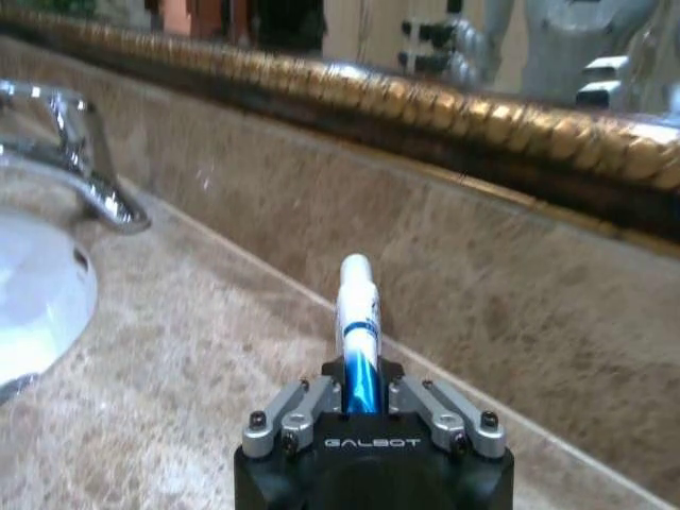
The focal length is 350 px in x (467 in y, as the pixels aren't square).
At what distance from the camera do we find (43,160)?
408 millimetres

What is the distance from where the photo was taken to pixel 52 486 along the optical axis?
20.4cm

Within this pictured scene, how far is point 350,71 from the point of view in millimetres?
290

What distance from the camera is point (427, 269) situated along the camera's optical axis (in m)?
0.298

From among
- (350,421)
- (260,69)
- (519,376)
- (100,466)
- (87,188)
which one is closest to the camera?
(350,421)

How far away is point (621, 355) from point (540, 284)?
0.059m

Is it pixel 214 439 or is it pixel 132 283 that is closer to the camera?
pixel 214 439

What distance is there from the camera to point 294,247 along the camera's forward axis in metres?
0.383

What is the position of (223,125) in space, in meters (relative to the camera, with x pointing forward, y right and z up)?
(0.407, -0.142, 0.121)

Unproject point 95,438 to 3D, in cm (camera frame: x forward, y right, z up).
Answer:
(22.9, -16.6, -8.8)

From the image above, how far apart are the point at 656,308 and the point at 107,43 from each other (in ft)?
2.138

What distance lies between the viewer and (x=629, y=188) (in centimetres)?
20.5

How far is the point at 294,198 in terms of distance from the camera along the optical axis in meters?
0.368

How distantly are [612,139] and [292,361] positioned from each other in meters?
0.254

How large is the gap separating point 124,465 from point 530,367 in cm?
29.0

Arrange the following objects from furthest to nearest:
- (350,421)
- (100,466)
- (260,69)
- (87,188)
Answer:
(87,188), (260,69), (100,466), (350,421)

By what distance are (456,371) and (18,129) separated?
0.935 meters

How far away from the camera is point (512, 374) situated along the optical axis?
0.276m

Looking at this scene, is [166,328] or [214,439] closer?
[214,439]

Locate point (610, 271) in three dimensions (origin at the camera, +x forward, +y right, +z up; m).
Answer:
(0.225, 0.175, -0.004)

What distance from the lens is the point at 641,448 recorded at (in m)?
0.237

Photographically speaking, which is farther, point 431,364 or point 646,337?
point 431,364

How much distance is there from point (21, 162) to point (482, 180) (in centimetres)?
49.1
